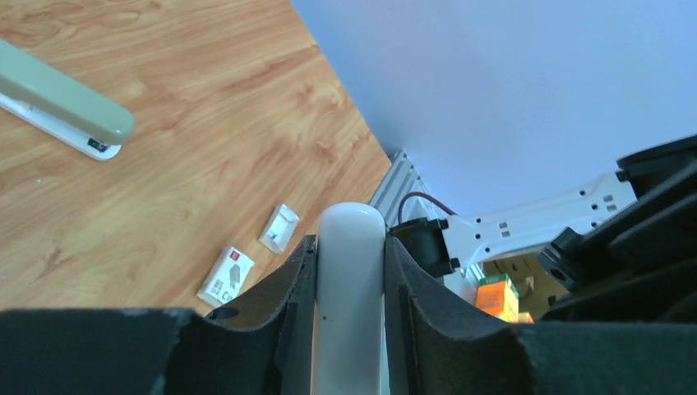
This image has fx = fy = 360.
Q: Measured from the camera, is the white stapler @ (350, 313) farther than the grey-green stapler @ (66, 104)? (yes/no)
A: no
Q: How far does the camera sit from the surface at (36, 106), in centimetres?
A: 25.6 cm
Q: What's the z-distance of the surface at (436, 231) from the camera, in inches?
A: 16.7 in
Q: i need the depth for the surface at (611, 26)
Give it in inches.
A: 19.9 in
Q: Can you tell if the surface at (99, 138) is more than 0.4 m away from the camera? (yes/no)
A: no
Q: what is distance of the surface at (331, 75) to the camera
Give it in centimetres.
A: 63.1 cm
